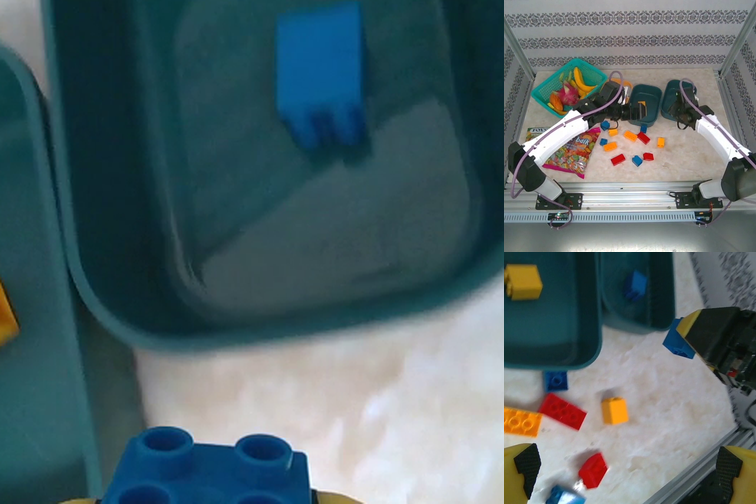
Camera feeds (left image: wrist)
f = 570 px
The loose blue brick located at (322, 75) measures 3.2 cm across.
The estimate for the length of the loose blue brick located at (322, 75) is 5.1 cm.
